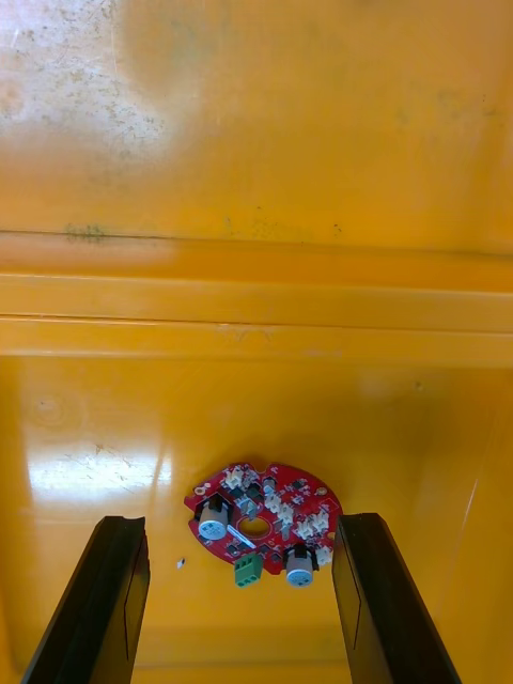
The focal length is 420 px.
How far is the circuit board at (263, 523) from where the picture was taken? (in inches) It's roughly 10.0 in from the lens.
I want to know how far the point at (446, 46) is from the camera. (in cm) 17.8 cm or so.
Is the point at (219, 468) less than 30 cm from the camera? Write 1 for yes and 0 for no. 1
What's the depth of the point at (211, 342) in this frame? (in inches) It's about 5.9 in away.
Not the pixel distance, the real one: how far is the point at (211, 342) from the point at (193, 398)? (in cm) Around 8.7 cm, point to point.
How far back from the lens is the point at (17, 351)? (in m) It's 0.148 m away.
